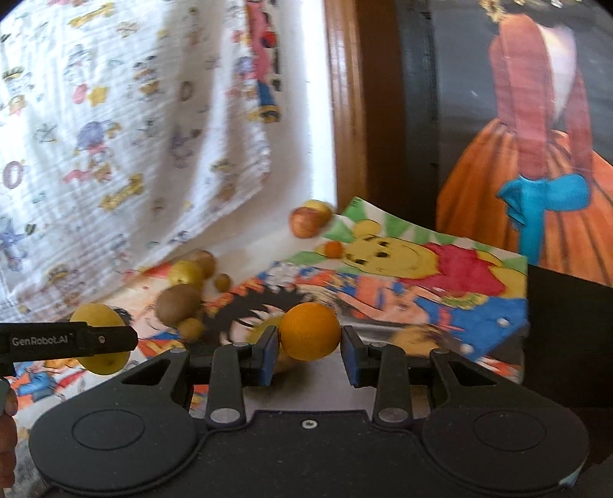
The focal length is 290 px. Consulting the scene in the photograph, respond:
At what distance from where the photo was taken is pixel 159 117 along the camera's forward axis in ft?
1.066

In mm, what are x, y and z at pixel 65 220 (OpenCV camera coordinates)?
(-316, -58, 267)

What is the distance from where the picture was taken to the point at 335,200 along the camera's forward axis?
63.9 centimetres

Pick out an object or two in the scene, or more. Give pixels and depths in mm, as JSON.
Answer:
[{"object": "small orange", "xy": [310, 331], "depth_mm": 132}, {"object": "kiwi", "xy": [178, 303], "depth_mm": 310}, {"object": "cartoon-covered desk", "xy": [422, 291], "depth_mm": 322}]

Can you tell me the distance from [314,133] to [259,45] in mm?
239

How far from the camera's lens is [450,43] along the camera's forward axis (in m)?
0.479

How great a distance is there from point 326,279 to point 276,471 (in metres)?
0.355

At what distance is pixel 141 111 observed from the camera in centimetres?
30.1

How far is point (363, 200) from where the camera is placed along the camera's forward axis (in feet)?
1.960

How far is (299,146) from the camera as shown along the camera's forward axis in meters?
0.601

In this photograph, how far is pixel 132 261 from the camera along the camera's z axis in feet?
1.205

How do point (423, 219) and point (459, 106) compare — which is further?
point (423, 219)

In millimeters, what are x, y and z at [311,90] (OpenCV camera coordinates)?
(3, -388, 557)

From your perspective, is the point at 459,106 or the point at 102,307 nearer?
the point at 102,307

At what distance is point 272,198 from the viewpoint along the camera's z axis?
58.3 centimetres

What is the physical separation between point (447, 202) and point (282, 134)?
1.470 ft

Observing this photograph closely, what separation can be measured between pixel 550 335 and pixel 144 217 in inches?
38.83
